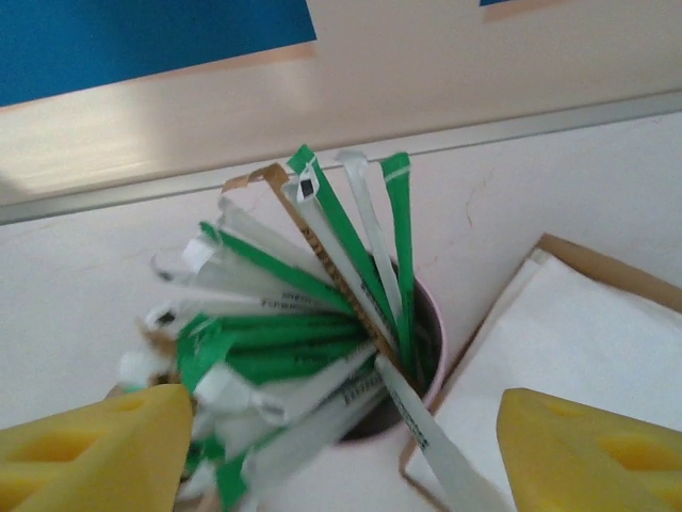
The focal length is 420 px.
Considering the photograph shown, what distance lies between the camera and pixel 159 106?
383mm

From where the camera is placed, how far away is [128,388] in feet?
0.498

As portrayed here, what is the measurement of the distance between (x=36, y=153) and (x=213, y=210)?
0.192 m

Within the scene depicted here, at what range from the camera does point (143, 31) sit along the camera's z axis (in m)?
0.309

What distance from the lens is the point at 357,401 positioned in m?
0.218

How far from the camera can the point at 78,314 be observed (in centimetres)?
43.2

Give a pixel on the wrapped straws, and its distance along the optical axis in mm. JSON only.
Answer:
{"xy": [309, 309], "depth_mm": 240}

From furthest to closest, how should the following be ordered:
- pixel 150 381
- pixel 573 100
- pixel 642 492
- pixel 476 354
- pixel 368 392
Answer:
pixel 573 100, pixel 476 354, pixel 368 392, pixel 150 381, pixel 642 492

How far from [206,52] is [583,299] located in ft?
1.150

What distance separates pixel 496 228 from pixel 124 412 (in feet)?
1.178

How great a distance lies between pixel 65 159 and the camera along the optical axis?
1.467ft

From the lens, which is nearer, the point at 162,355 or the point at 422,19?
the point at 162,355

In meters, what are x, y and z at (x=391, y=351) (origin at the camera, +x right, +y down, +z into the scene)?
(0.031, 0.057, 0.251)

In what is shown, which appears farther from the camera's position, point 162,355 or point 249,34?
point 249,34

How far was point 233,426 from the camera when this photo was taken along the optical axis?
0.146 metres

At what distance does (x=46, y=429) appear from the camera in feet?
0.232

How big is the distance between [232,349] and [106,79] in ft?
1.015

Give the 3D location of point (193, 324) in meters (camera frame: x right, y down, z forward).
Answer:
(-0.053, 0.025, 0.153)
